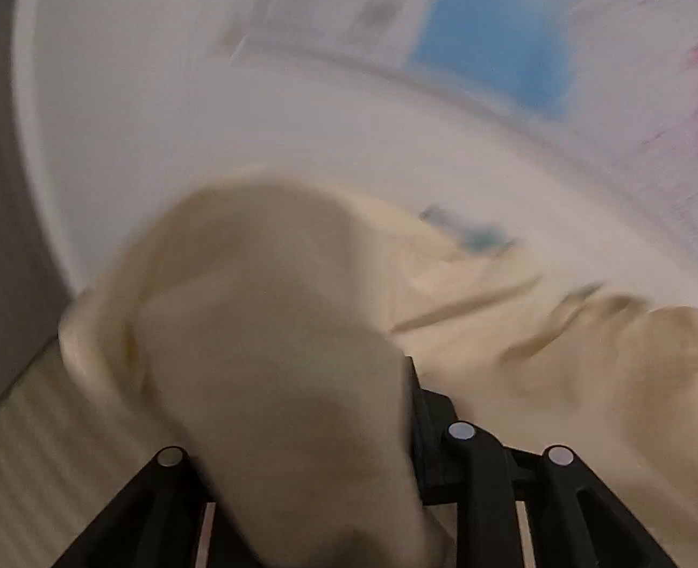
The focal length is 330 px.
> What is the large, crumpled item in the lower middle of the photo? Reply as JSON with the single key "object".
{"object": "cloth"}
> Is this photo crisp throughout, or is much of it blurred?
Much of the photo is blurred.
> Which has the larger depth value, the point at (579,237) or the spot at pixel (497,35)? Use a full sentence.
Comparing the spot at pixel (497,35) and the point at (579,237), the more distant object is the point at (579,237).
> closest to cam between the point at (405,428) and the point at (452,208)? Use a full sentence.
In this photo, of the point at (405,428) and the point at (452,208), the one closer to the camera is the point at (405,428).
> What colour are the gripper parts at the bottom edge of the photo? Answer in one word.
Black
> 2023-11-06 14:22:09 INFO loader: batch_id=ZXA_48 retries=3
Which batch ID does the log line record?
The log line records the batch ID ZXA_48.
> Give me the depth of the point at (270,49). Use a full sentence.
The z-distance from the camera to the point at (270,49) is 8.5 inches.
